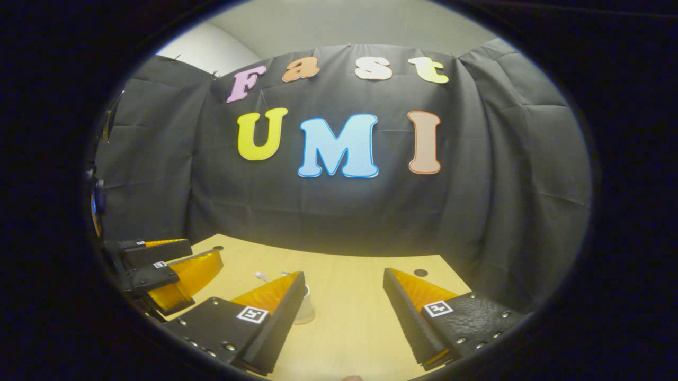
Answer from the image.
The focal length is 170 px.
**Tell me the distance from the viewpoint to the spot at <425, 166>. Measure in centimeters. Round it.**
62 cm

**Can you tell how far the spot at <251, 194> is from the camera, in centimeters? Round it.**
78 cm

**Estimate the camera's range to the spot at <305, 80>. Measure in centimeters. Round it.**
73 cm

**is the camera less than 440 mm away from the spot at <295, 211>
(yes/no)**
no

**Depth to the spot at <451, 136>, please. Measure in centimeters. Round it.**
59 cm

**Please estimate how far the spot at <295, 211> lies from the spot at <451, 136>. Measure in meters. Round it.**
0.81 m

